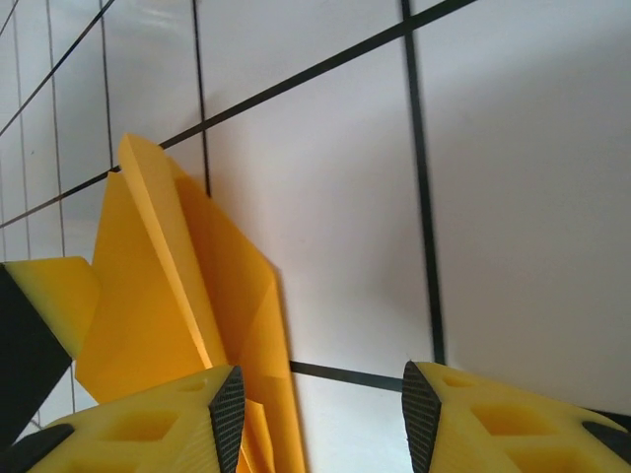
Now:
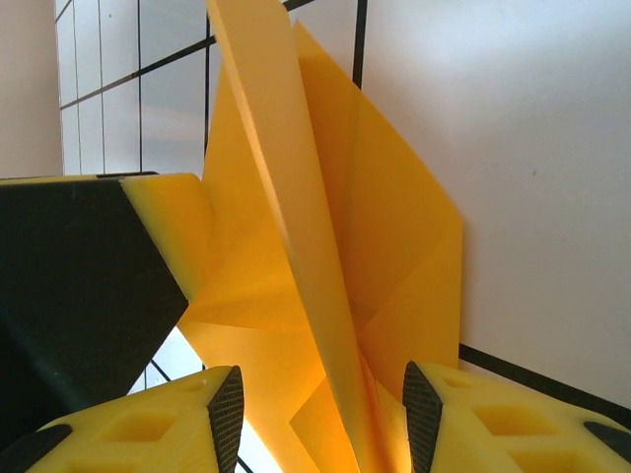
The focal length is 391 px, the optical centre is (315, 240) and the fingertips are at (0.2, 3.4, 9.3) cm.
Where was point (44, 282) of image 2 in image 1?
out of view
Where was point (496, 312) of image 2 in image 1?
[304, 333]
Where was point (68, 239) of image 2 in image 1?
out of view
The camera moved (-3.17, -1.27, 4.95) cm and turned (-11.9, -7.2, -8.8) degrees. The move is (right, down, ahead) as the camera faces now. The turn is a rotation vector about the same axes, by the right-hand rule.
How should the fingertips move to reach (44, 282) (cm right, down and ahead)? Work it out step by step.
In image 1: out of view, so can't triangulate
Depth by eye ≈ 7.6 cm
Right of the camera = (x − centre x) × depth / focal length = (44 − 315) × 7.6 / 391 = -5.3 cm
Down from the camera = (y − centre y) × depth / focal length = (282 − 240) × 7.6 / 391 = 0.8 cm
From the fingertips = (right, down, depth) − fingertips = (-5.3, 0.8, 7.6) − (0.2, 3.4, 9.3) = (-5.5, -2.6, -1.7) cm
Is that point where the fingertips would close? no
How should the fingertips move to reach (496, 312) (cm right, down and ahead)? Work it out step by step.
In image 1: (304, 333)
Lens distortion: small
Corrected for the turn = (304, 333) rotated by (11.9, 7.2, 8.8) degrees = (345, 251)
Shift in x = 345 − 496 = -151 px
Pixels from centre = 345 − 315 = 30 px
Depth = (focal length × move right − pixels from centre × move ahead) / shift = (391 × (-3.17) − 30 × 4.95) / (-151) = (-1239.47 − 148.5) / (-151) = -1387.97 / (-151) = 9.2 cm
Right of the camera = (x − centre x) × depth / focal length = (496 − 315) × 9.2 / 391 = 4.3 cm
Down from the camera = (y − centre y) × depth / focal length = (312 − 240) × 9.2 / 391 = 1.7 cm
From the fingertips = (right, down, depth) − fingertips = (4.3, 1.7, 9.2) − (0.2, 3.4, 9.3) = (4.1, -1.7, -0.1) cm
Is that point where the fingertips would close? maybe
